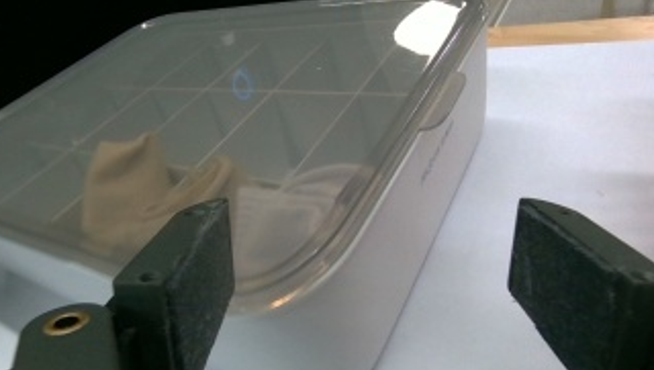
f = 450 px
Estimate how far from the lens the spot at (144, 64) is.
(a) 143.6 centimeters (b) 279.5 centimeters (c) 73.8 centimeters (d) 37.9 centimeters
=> (d) 37.9 centimeters
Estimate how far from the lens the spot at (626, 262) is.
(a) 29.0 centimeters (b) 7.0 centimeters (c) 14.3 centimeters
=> (b) 7.0 centimeters
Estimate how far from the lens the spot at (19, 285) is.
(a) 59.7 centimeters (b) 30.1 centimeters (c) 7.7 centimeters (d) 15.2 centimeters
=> (b) 30.1 centimeters
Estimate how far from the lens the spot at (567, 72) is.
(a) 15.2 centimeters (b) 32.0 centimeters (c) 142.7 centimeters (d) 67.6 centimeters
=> (b) 32.0 centimeters
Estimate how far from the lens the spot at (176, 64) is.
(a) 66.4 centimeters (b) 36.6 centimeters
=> (b) 36.6 centimeters
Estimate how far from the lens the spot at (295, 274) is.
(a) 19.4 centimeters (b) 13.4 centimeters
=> (b) 13.4 centimeters
